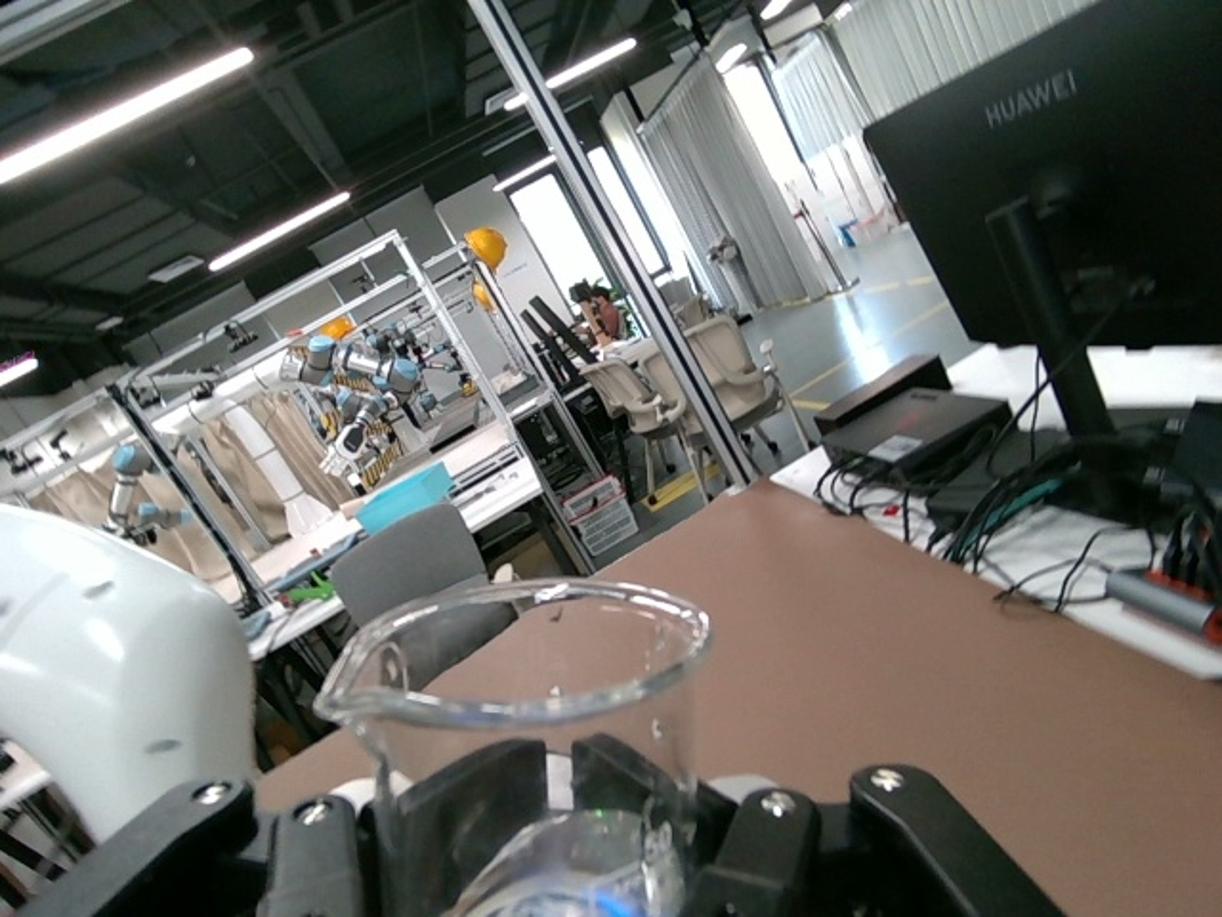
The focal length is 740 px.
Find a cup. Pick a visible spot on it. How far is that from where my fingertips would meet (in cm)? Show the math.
Where the fingertips would meet: pixel (566, 730), depth ≈ 16.4 cm
Cup: pixel (520, 711), depth ≈ 9.8 cm
Forward = object depth - fingertip depth = 9.8 - 16.4 = -6.6 cm
Right of the fingertips ≈ -0.2 cm
Down from the fingertips ≈ -2.7 cm
Total distance = √(forward² + right² + down²) = √((-6.6)² + (-0.2)² + (-2.7)²) = 7.1 cm
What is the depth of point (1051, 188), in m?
0.699
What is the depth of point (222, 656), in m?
0.443
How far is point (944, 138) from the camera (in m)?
0.792
